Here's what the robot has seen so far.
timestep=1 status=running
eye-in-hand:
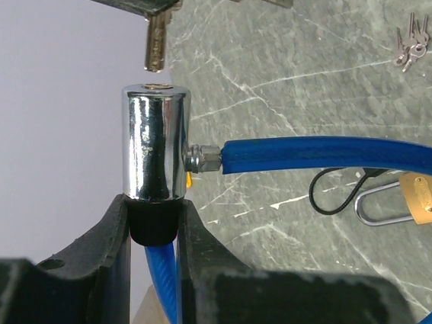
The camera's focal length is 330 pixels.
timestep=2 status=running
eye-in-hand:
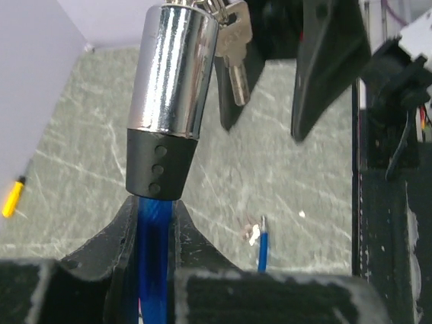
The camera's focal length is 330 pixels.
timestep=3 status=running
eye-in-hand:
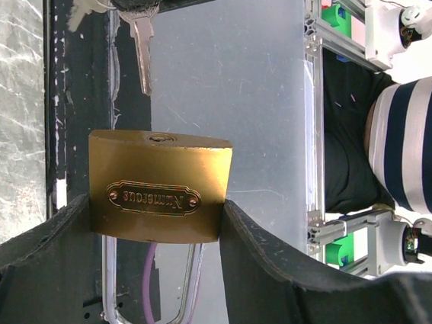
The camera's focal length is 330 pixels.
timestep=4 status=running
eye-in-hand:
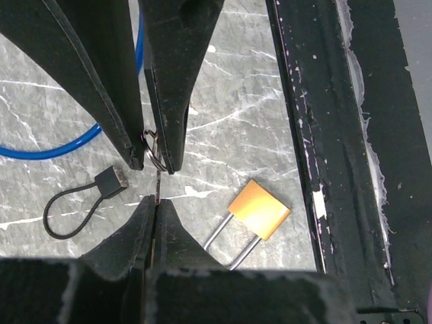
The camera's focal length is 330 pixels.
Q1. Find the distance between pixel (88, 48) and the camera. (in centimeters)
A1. 7 centimetres from the camera.

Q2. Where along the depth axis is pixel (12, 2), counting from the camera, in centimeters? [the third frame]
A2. It's about 28 centimetres away.

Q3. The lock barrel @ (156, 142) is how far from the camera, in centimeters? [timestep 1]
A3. 11 centimetres.

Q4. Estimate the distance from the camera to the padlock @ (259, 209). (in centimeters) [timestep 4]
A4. I'd say 38 centimetres.

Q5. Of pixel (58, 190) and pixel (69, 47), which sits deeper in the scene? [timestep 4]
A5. Looks like pixel (58, 190).

